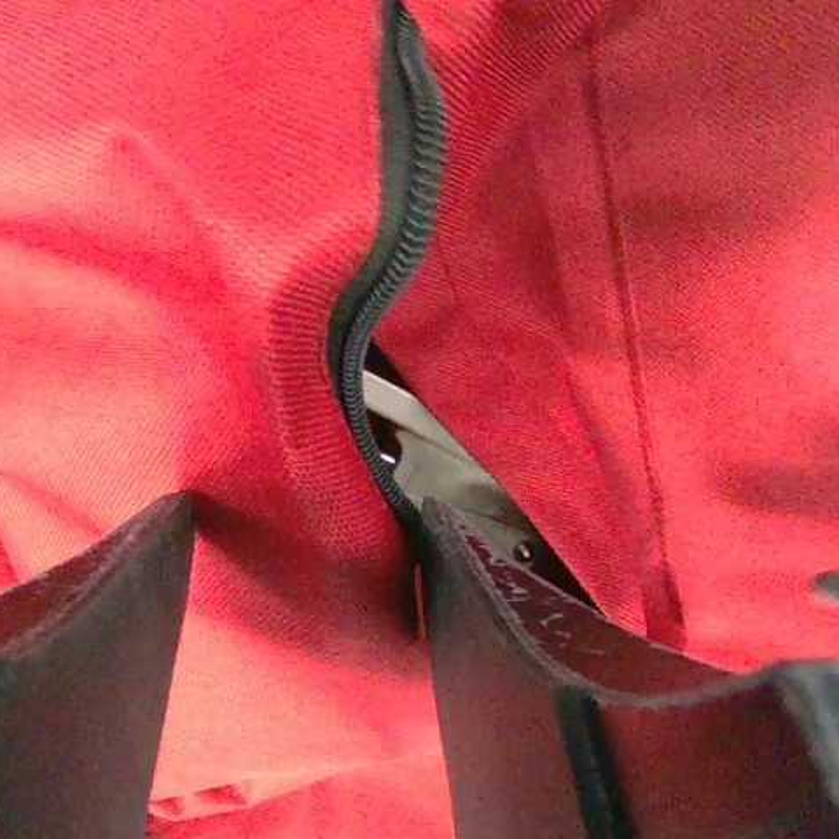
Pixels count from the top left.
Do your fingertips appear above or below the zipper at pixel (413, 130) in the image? below
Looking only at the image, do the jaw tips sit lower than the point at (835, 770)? no
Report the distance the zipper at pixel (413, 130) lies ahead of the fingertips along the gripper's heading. 2.3 cm
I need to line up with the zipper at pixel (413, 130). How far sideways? right: 1.7 cm
